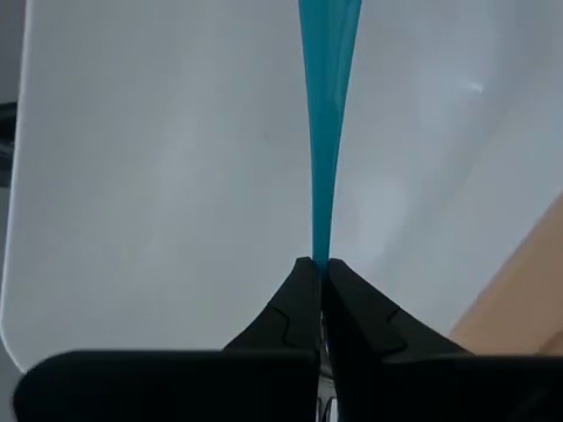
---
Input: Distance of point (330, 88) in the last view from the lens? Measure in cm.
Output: 9.2 centimetres.
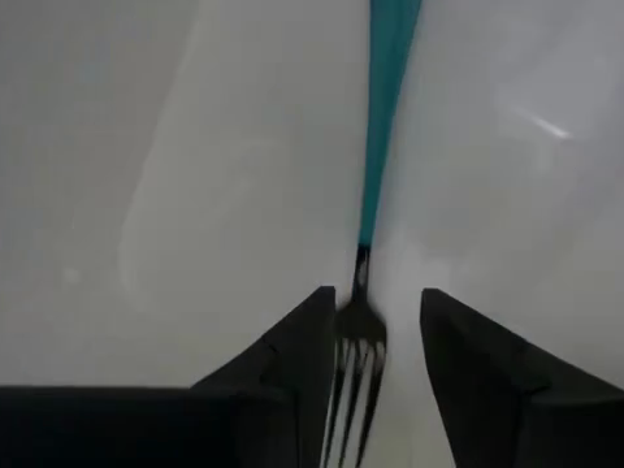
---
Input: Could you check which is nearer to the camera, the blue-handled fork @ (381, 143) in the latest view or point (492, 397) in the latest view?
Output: Point (492, 397) in the latest view.
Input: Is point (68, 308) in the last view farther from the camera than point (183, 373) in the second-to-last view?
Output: Yes.
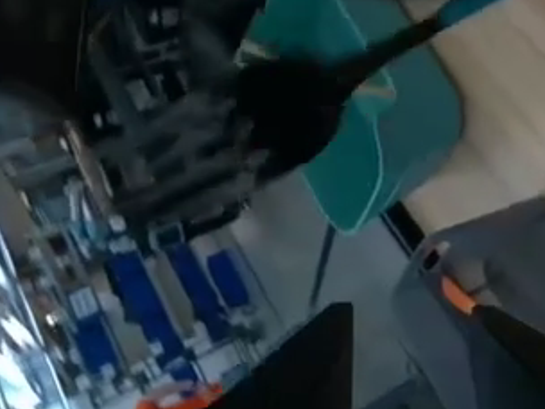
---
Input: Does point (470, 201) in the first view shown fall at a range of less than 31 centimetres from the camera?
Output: Yes.
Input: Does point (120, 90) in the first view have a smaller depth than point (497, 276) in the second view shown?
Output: No.
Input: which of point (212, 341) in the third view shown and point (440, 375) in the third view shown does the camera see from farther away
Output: Point (212, 341) in the third view shown.
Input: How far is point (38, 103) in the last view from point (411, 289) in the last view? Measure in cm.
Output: 31.6 centimetres.
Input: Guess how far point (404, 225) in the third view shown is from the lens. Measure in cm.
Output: 51.5 centimetres.
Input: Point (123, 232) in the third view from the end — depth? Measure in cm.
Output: 20.4 centimetres.
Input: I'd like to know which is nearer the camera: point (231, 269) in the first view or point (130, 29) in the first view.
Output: Point (130, 29) in the first view.
